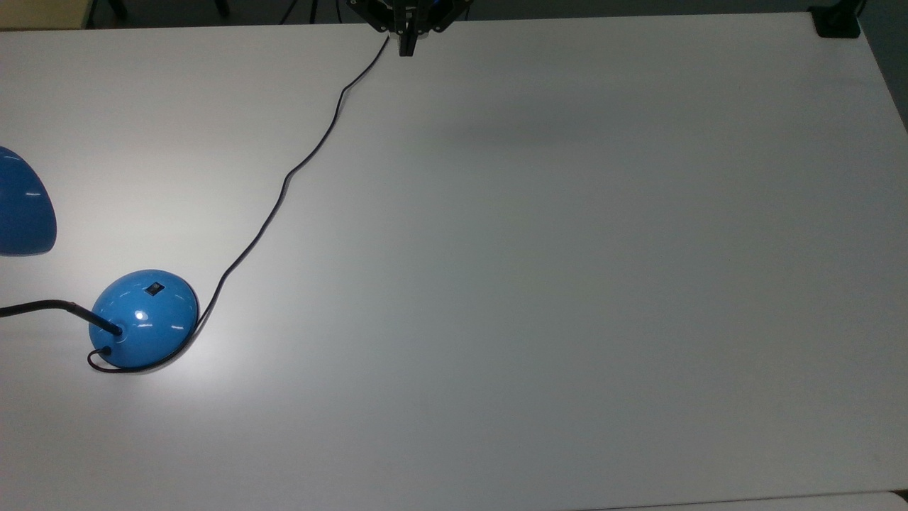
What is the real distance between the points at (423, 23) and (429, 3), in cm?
3.8
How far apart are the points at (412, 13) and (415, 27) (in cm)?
2.1
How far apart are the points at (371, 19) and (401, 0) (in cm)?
4.5
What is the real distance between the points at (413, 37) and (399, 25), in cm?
2.6
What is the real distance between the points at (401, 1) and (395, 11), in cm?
1.6
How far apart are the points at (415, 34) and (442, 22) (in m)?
0.032
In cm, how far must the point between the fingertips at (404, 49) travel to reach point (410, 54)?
1.3
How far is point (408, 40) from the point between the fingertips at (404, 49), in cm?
1.8
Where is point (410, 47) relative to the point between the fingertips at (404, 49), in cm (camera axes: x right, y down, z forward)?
0.7, 0.4, -1.8
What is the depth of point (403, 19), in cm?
62.6
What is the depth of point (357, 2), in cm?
60.3
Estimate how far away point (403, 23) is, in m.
0.638
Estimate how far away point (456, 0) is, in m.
0.621
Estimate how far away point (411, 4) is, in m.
0.616
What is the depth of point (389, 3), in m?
0.612
